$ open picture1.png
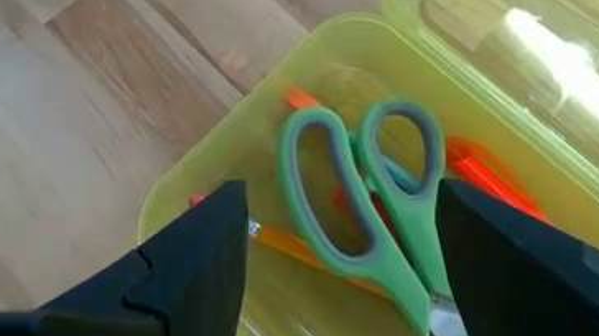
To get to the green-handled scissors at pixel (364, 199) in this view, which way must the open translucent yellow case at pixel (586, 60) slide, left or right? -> left
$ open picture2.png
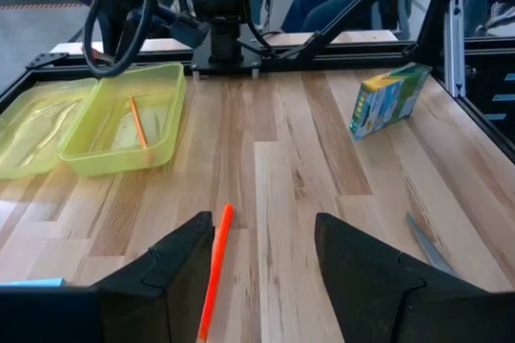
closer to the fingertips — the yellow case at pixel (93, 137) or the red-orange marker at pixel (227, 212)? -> red-orange marker
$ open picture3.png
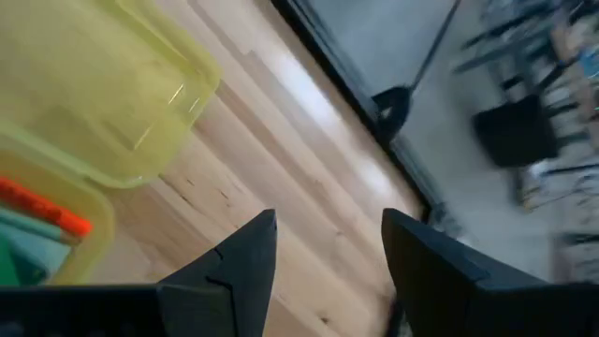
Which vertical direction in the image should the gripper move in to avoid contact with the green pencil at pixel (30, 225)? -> up
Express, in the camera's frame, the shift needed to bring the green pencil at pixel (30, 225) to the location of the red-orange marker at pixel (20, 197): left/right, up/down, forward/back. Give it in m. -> left: 0.007; up: 0.016; forward: 0.001
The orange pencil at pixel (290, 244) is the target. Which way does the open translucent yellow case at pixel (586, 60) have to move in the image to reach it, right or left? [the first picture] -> left
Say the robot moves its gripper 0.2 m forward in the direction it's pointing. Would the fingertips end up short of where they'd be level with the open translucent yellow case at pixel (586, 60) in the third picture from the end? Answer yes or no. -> No
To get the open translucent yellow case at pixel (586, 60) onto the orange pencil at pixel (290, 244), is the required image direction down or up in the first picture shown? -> down
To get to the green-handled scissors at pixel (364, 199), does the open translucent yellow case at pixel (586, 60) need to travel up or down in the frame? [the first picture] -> down
